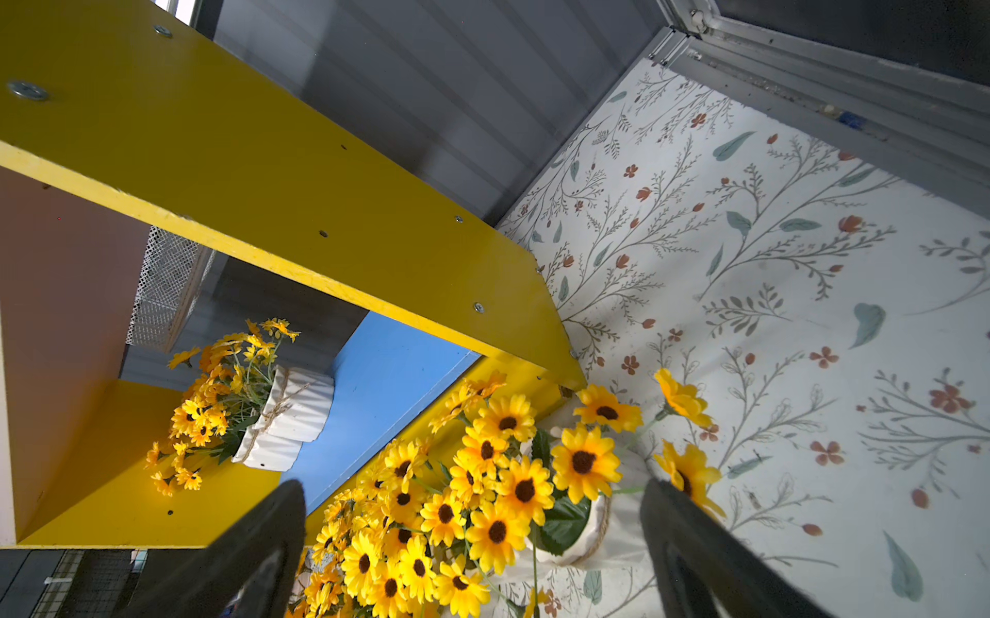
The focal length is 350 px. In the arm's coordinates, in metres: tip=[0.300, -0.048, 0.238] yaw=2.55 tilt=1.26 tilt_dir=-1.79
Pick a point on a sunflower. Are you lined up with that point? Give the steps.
Sunflower: at (586, 462)
Where the gripper would land, going straight down: (759, 542)
Gap right in the image ~ -0.032 m
Gap up in the image ~ 0.029 m
Image right, in the arm's axes = (cos(yaw), sin(yaw)) = (cos(2.55), sin(2.55)) = (-0.830, 0.558)
Image up, in the arm's axes = (-sin(yaw), cos(yaw)) = (-0.558, -0.830)
Move = gap right * image right + gap up * image up = -0.032 * (-0.830, 0.558) + 0.029 * (-0.558, -0.830) = (0.010, -0.042) m
Goal = tip + move = (0.300, -0.048) + (0.010, -0.042) = (0.310, -0.090) m
Length of the move = sqrt(0.010**2 + (-0.042)**2) = 0.043 m
Lined up (within 0.02 m)? 0.043 >= 0.02, so no
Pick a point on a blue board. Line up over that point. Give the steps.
Blue board: at (397, 367)
Where the gripper would land, going straight down: (759, 542)
Gap right in the image ~ -0.240 m
Gap up in the image ~ 0.152 m
Image right, in the arm's axes = (cos(yaw), sin(yaw)) = (cos(2.55), sin(2.55)) = (-0.830, 0.558)
Image up, in the arm's axes = (-sin(yaw), cos(yaw)) = (-0.558, -0.830)
Move = gap right * image right + gap up * image up = -0.240 * (-0.830, 0.558) + 0.152 * (-0.558, -0.830) = (0.114, -0.260) m
Goal = tip + move = (0.300, -0.048) + (0.114, -0.260) = (0.414, -0.308) m
Length of the move = sqrt(0.114**2 + (-0.260)**2) = 0.284 m
Lined up already (within 0.02 m)? 0.284 >= 0.02, so no
